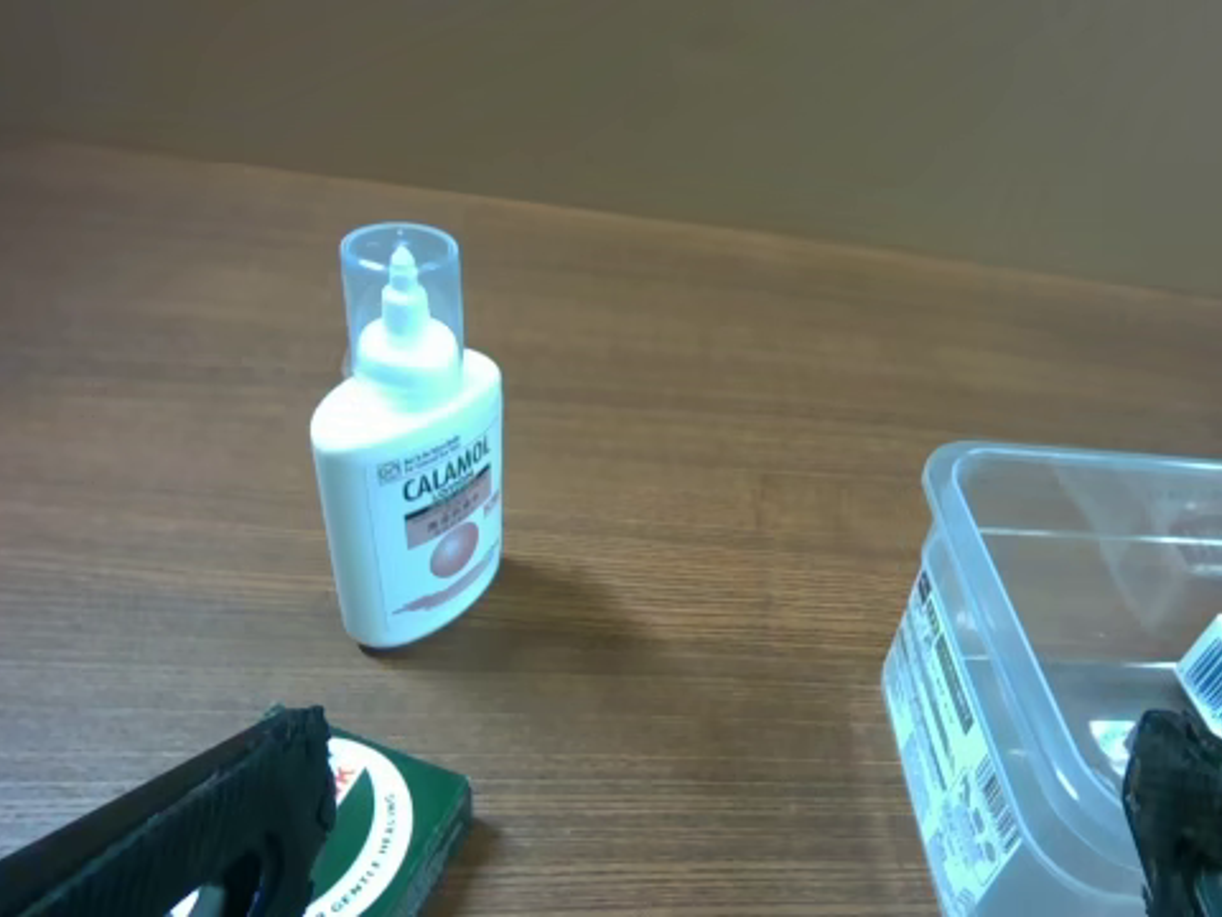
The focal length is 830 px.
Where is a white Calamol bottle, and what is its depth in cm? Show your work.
Position in the image: (408, 421)
Edges: (314, 447), (502, 447)
Apparent size = 502 - 314 = 188 px
Physical size ≈ 5.7 cm
Distance = focal length * physical size / apparent size = 830 * 5.7 / 188 = 25.2 cm
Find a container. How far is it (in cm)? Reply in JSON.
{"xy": [1098, 548], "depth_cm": 28.9}
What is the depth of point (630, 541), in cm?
33.9
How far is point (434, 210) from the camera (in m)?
0.545
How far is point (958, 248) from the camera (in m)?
0.613
